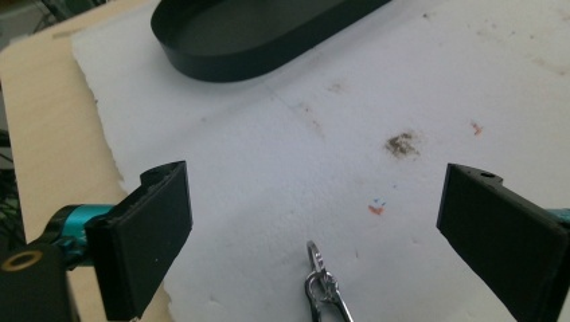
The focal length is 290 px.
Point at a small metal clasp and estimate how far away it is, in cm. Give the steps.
Location: (321, 285)
Opposite edges: (306, 291), (335, 279)
Apparent size = √((335 − 306)² + (291 − 279)²) = 31 px
Actual size ≈ 1.8 cm
Depth = focal length × actual size ÷ apparent size = 290 × 1.8 ÷ 31 = 16.8 cm
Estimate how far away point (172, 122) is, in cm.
24.3
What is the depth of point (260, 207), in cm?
19.5
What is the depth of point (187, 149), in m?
0.226
